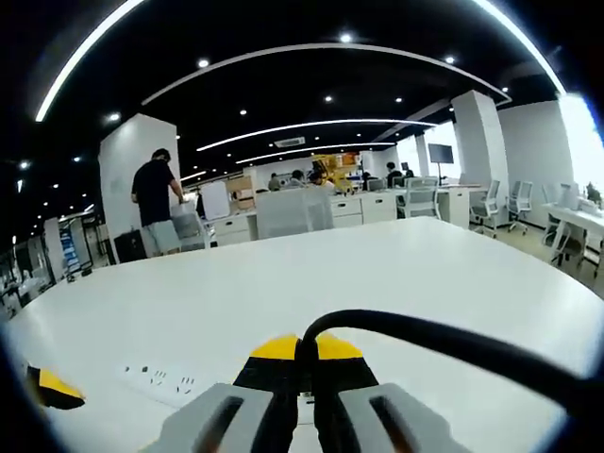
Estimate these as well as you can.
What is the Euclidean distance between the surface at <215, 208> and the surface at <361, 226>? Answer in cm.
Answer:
About 181.8 cm.
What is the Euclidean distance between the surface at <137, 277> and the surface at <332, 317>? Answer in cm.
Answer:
About 69.8 cm.
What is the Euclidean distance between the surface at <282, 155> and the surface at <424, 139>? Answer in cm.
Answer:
About 430.5 cm.
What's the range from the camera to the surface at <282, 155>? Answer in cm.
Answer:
It's about 501.0 cm away.
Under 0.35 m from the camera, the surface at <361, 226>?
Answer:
No
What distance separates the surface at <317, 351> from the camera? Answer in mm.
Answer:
Looks like 87 mm.
